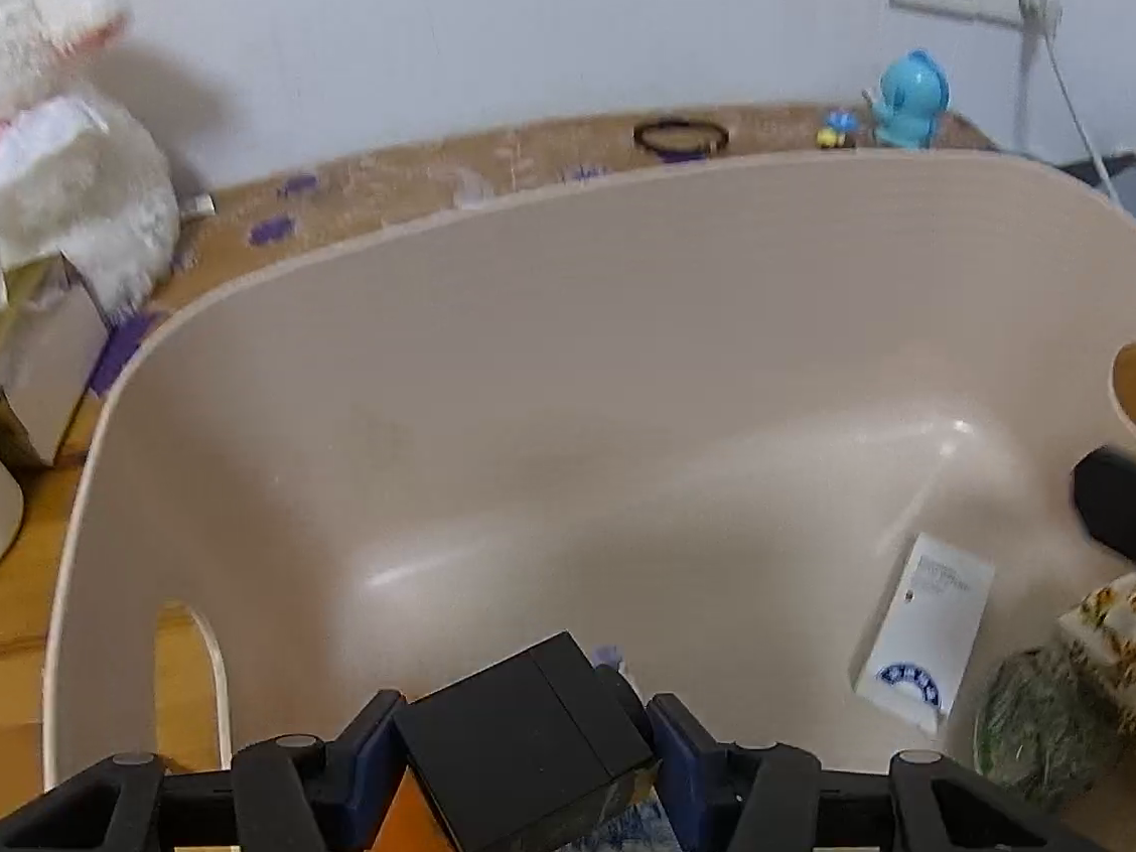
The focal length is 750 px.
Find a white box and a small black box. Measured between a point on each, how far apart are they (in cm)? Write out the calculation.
White box: at (927, 637), depth ≈ 20.0 cm
Small black box: at (529, 753), depth ≈ 12.6 cm
Gap across the image ≈ 11.8 cm
Depth gap = 20.0 − 12.6 = 7.4 cm
Straight-line distance = √(gap across the image² + depth gap²) = √(11.8² + 7.4²) = 13.9 cm
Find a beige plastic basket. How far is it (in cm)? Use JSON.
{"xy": [629, 215], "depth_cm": 17.8}
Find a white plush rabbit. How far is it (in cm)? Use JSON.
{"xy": [35, 134], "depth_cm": 27.1}
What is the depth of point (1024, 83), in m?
0.443
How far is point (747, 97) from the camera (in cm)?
45.1
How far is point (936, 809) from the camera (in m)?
0.077
